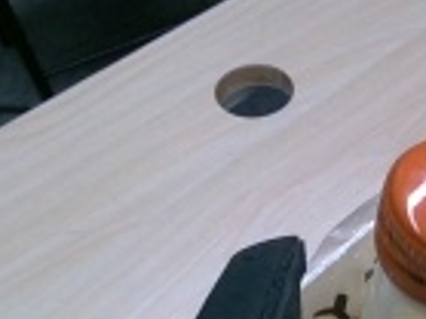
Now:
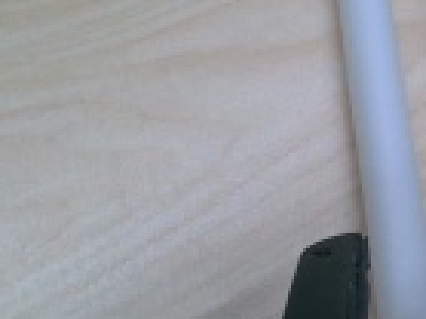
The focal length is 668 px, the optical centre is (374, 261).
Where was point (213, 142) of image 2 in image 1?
out of view
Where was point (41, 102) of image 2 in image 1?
out of view
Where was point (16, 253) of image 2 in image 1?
out of view
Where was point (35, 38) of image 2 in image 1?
out of view
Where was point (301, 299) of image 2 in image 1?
on the gripper
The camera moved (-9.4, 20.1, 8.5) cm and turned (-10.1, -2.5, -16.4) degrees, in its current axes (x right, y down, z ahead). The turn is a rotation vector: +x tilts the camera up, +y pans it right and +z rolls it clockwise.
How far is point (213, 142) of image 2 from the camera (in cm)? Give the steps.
In image 1: out of view, so can't triangulate
Depth by eye ~ 14.5 cm
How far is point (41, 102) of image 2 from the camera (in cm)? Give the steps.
In image 1: out of view, so can't triangulate
Depth by eye ~ 14.3 cm
